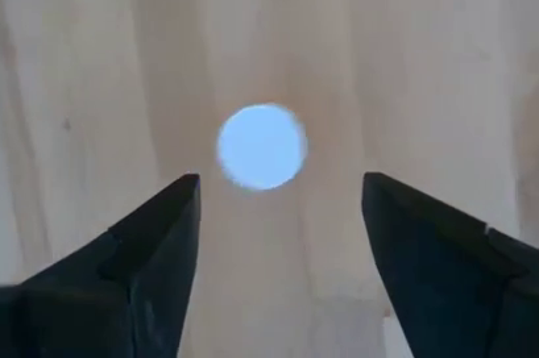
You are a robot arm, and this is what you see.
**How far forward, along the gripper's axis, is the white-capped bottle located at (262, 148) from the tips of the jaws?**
9.1 centimeters

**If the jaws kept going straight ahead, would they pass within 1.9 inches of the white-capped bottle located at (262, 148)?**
yep

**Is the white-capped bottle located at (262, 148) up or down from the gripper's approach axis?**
down

